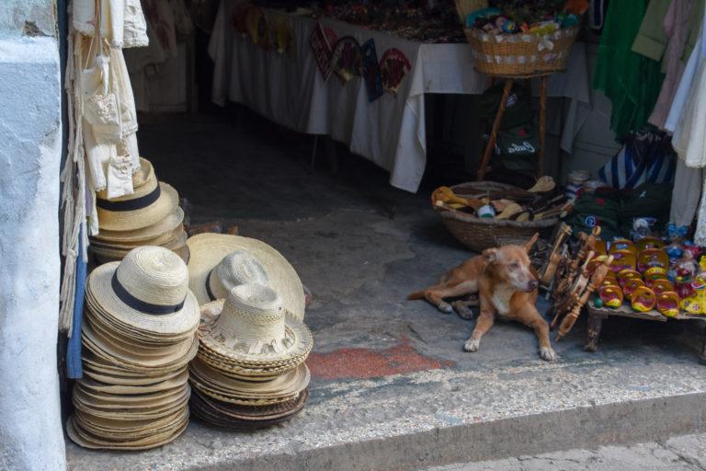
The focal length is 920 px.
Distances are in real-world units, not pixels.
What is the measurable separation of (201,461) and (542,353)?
1.90 meters

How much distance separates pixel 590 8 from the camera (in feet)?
21.3

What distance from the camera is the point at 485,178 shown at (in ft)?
23.1

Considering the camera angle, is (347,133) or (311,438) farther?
(347,133)

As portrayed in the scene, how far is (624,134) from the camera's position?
19.8ft

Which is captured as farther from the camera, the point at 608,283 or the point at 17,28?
the point at 608,283

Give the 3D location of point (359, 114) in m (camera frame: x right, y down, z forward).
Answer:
(0.05, -0.94, 7.12)

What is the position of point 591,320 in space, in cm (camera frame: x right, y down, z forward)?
(121, 43, 466)

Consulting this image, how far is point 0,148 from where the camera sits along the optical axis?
3.02 m

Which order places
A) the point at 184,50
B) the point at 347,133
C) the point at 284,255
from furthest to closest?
the point at 184,50 → the point at 347,133 → the point at 284,255

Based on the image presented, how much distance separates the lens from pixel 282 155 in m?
8.70

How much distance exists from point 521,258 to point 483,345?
1.62 ft

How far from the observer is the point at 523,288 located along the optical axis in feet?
15.5

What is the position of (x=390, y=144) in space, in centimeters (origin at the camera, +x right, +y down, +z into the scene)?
(28, -67, 680)

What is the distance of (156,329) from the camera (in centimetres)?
353

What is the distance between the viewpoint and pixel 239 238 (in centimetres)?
488

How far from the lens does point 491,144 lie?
648 centimetres

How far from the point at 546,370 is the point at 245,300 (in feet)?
5.36

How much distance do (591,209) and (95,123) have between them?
334 cm

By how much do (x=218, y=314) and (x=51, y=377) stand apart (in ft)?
3.01

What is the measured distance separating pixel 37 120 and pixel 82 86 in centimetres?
40

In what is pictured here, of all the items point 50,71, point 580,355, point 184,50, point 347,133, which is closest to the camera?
point 50,71

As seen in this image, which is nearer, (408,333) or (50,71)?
(50,71)
